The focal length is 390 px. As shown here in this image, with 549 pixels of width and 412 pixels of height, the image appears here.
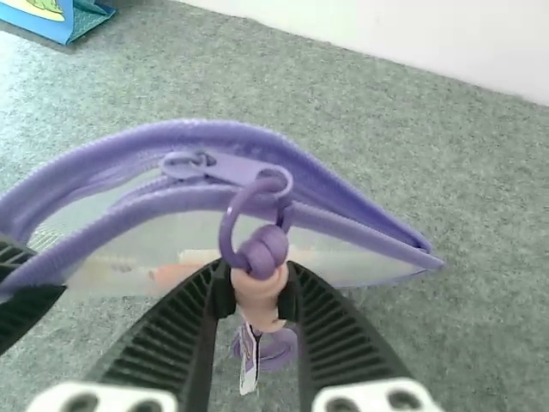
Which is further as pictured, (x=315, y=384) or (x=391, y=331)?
(x=391, y=331)

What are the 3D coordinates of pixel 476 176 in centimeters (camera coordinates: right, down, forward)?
(18.0, -2.4, 34.1)

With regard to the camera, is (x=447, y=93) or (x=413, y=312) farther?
(x=447, y=93)

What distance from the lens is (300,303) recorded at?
11.0cm

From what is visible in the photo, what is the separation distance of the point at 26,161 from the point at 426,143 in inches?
15.28

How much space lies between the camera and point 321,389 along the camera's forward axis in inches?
3.13

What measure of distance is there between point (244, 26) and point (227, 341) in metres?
0.377

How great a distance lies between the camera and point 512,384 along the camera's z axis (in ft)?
0.838

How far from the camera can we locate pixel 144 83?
44.1 cm

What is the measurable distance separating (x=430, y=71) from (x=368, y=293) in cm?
26.1

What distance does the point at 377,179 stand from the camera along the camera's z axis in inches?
13.66

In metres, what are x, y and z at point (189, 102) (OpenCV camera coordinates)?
(-0.088, -0.108, 0.420)

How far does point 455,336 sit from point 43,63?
0.520 metres

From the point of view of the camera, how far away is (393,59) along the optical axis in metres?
0.431

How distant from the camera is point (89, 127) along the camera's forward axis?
1.342 feet

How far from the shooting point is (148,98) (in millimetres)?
428

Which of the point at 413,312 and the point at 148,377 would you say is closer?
the point at 148,377

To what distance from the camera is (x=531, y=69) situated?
379 millimetres

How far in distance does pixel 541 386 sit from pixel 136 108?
0.426 metres

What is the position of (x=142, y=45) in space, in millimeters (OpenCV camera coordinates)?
(-156, -193, 478)

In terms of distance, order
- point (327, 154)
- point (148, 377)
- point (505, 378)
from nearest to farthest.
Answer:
point (148, 377)
point (505, 378)
point (327, 154)

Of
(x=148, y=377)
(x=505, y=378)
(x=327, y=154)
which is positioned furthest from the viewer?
(x=327, y=154)

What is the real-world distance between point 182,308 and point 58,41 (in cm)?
50.7
